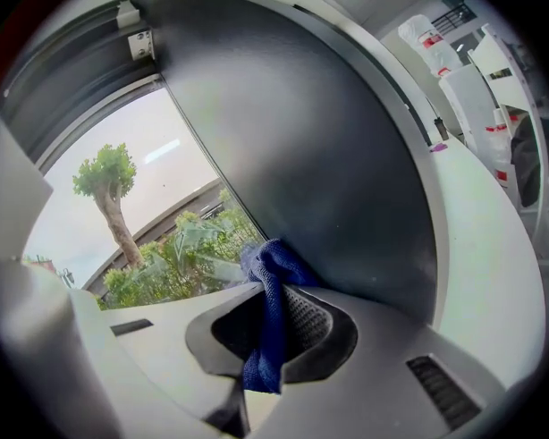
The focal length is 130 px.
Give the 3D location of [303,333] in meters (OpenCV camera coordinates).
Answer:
(0.020, 0.080, 0.076)

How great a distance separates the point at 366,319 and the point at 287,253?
7.0 centimetres

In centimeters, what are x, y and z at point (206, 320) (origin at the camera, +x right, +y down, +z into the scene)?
(-3.2, 4.8, 5.1)

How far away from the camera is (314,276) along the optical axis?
0.102 m

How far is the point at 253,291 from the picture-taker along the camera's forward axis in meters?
0.086

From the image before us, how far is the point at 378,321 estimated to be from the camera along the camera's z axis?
0.146 feet

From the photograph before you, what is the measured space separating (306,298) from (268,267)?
0.037 meters

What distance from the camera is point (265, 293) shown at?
0.092 metres

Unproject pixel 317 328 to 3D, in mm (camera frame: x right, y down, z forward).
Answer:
(25, 65, 65)

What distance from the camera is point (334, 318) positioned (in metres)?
0.055

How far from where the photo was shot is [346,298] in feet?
0.229

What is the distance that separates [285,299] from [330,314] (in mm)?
43

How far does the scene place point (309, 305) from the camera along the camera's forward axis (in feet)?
0.237

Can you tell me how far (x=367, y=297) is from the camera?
7.2 cm

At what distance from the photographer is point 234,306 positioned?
2.64 inches
